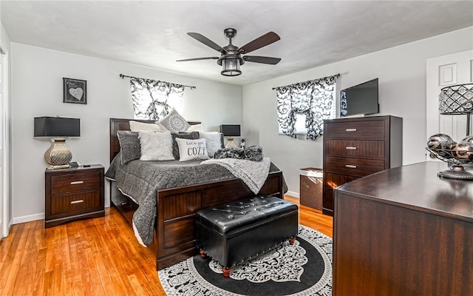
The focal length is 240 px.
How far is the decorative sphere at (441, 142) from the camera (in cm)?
119.3
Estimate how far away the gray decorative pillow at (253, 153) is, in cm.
294.7
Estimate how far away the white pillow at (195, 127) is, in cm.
434.6
